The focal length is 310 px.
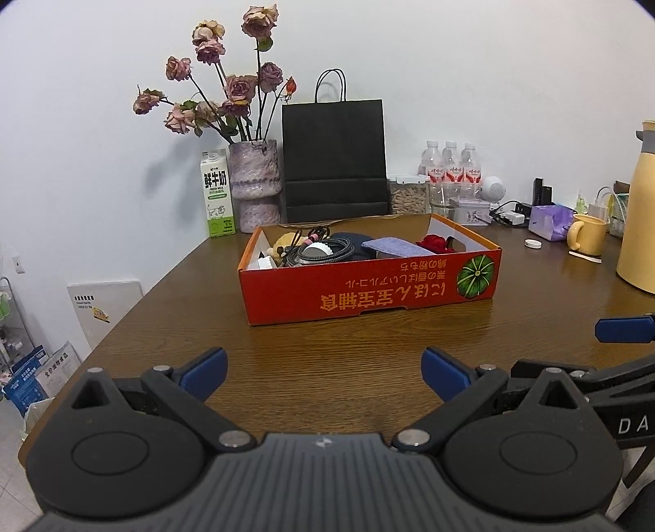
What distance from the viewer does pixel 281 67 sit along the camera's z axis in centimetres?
71.7

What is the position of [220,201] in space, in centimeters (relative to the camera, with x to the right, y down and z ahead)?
(-28.1, -19.5, 76.8)

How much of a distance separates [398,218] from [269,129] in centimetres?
47.7

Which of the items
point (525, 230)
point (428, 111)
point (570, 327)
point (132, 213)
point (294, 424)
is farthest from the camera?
point (132, 213)

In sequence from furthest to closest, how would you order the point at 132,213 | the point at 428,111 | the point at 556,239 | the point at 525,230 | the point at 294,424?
the point at 132,213
the point at 428,111
the point at 525,230
the point at 556,239
the point at 294,424

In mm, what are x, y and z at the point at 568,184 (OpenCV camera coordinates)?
(894, -329, 827)

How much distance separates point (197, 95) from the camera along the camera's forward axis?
0.734 meters

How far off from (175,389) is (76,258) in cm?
127.1

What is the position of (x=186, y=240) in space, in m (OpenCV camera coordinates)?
(-0.447, -0.107, 0.909)

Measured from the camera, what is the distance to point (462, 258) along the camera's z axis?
1.135 ft

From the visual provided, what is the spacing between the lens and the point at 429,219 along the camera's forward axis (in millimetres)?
562

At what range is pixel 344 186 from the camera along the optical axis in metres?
0.744

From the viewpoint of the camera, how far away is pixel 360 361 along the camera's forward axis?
288mm

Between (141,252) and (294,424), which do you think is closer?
(294,424)

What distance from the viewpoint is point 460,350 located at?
0.942 ft

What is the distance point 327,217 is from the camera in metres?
0.770

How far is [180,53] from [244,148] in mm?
441

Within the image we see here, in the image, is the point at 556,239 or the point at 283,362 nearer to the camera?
the point at 283,362

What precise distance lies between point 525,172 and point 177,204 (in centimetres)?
113.9

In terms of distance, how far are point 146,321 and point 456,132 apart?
0.908 meters

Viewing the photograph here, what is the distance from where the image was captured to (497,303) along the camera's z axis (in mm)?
366

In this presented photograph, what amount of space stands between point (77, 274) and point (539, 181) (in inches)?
69.87
